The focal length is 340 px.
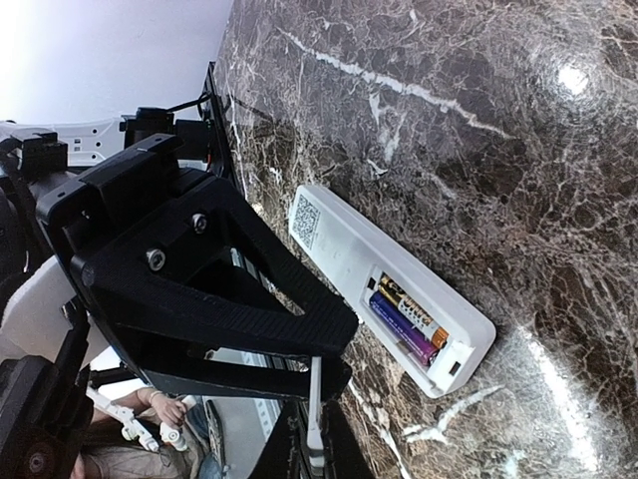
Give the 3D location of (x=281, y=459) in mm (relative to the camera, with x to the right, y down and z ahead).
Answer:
(-6, 47, 63)

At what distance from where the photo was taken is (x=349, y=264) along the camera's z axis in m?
0.169

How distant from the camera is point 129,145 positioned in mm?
405

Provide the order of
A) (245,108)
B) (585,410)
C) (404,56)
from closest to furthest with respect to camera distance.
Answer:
(585,410) < (404,56) < (245,108)

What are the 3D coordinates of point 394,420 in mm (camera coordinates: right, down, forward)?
(47, 100, 168)

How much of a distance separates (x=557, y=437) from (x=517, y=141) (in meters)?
0.111

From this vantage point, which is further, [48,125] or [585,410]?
[48,125]

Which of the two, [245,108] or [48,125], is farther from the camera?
[48,125]

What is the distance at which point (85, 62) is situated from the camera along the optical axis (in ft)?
1.576

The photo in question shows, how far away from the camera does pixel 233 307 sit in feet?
0.298

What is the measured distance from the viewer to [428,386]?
12.2cm

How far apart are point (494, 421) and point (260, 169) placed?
295mm

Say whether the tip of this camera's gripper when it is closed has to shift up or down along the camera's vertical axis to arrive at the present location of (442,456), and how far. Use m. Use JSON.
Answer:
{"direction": "down", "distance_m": 0.053}

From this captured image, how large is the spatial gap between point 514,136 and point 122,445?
3.656 feet

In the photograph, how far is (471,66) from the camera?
0.398ft

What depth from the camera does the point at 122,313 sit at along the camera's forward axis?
0.092 m

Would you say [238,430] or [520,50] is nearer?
[520,50]

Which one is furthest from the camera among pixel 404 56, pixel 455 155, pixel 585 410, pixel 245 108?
pixel 245 108

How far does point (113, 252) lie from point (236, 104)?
0.370m

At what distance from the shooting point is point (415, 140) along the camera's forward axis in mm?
154

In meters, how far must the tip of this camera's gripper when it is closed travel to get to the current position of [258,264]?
0.051

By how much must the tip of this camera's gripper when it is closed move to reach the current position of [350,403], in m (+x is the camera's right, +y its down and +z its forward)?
(0.026, 0.054, 0.111)

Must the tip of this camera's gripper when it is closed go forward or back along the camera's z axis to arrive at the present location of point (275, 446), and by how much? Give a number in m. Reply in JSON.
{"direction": "back", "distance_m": 0.025}

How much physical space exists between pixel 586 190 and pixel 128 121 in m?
0.472

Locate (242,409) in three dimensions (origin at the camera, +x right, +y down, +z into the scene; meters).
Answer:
(-0.089, 0.225, 0.412)

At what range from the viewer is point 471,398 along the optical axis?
0.125m

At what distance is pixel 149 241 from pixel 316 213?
0.113 meters
